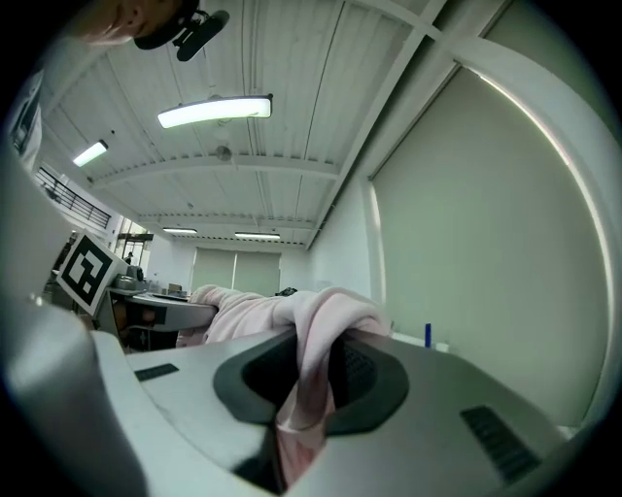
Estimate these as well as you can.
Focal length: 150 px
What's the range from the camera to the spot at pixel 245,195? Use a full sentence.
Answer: The range from the camera to the spot at pixel 245,195 is 2.63 meters.
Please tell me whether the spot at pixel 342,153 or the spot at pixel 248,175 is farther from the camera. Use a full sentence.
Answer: Of the spot at pixel 342,153 and the spot at pixel 248,175, the more remote from the camera is the spot at pixel 248,175.
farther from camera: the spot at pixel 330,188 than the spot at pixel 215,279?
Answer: No
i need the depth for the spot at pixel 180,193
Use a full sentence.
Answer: Relative to the camera, the spot at pixel 180,193 sits at a depth of 2.32 meters.
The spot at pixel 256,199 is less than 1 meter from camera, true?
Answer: No
